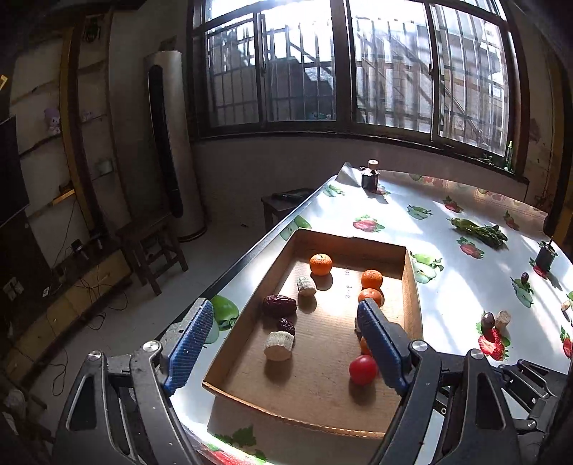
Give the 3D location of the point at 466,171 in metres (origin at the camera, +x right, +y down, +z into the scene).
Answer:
(1.098, -0.424, 0.952)

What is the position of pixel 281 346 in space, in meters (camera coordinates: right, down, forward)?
(-0.005, 0.110, 0.211)

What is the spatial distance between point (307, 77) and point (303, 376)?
1.692m

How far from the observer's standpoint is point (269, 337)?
22.3 centimetres

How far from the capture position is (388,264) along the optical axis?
0.352 meters

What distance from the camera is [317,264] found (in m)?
0.329

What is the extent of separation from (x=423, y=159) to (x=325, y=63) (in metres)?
0.920

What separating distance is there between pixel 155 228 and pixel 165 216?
107 millimetres

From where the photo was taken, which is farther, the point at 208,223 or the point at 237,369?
the point at 208,223

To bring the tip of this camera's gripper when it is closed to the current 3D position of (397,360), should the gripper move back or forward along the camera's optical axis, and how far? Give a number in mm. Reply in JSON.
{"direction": "back", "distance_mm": 63}

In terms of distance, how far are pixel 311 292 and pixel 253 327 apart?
0.092 meters

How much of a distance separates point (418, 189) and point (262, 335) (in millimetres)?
684

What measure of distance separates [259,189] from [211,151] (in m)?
0.564

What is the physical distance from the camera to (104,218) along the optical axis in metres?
1.304

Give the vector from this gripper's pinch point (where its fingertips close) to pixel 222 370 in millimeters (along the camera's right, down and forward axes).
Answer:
(-67, 104, 69)

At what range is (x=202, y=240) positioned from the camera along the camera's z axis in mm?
1871

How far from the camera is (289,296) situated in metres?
0.307

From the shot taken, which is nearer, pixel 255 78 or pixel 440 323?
pixel 440 323

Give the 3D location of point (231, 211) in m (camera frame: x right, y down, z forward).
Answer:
(-0.491, -0.270, 1.957)

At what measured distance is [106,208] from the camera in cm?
130.7

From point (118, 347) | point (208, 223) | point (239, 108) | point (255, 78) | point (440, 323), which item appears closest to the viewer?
point (440, 323)

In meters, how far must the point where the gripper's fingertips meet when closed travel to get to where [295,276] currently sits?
0.214

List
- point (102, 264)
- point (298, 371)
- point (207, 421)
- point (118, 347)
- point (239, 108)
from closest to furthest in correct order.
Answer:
point (207, 421) < point (298, 371) < point (118, 347) < point (102, 264) < point (239, 108)

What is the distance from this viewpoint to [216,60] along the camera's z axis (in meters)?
1.407

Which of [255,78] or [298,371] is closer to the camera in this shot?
[298,371]

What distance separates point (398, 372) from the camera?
0.208ft

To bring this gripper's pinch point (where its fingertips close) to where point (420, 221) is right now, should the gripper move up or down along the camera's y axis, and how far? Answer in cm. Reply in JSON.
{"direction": "up", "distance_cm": 8.5}
